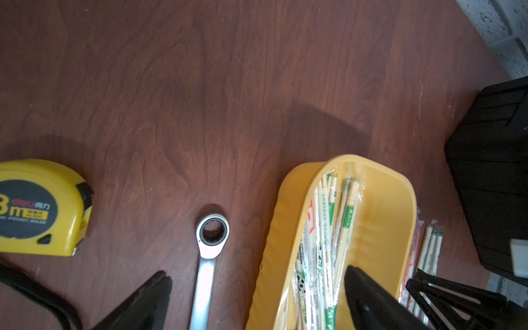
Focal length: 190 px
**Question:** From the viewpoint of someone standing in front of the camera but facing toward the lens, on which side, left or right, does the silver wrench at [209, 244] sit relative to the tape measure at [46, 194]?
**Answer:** left

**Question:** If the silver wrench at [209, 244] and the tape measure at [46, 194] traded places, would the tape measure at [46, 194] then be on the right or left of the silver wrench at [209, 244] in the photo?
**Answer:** right

